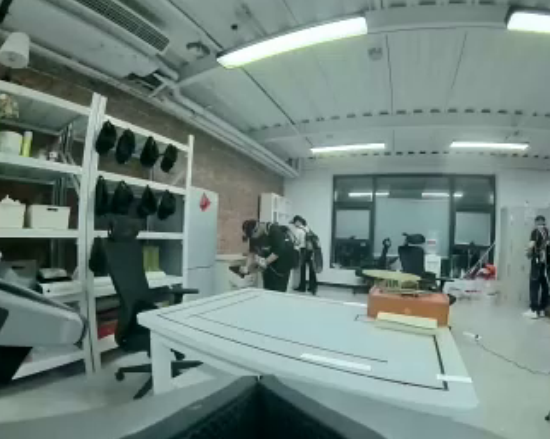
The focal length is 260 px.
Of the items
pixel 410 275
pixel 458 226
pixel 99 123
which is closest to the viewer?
pixel 99 123

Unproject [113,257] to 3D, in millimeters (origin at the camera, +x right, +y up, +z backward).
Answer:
(-925, -199, -1315)

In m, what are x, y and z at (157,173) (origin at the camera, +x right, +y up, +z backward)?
(-1.270, 0.525, -2.674)

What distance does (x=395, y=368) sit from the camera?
419 millimetres

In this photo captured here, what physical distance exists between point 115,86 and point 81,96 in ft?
1.419

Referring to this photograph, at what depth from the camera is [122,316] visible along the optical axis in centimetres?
129.6

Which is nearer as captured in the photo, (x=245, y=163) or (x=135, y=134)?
(x=135, y=134)

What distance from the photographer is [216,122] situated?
3.316 meters

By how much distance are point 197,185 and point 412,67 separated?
2.992m

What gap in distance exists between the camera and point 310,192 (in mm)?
5861

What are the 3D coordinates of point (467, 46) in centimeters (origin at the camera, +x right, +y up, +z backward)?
(181.2, 167.8, -194.3)

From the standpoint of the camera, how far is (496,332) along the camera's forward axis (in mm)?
2448

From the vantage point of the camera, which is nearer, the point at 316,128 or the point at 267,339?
the point at 267,339

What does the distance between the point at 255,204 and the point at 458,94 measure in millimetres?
3662

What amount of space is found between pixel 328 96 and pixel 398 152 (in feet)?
8.564

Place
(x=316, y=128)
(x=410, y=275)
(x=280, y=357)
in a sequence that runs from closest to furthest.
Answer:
1. (x=280, y=357)
2. (x=410, y=275)
3. (x=316, y=128)

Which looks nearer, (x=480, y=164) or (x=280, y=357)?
(x=280, y=357)

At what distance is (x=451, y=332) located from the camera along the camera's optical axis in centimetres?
258.3

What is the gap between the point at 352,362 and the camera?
0.445 metres

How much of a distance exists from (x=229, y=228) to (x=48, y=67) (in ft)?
10.325

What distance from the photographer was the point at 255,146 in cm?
416.3

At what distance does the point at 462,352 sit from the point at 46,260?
153.58 inches

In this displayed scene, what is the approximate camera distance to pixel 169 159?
2143 mm
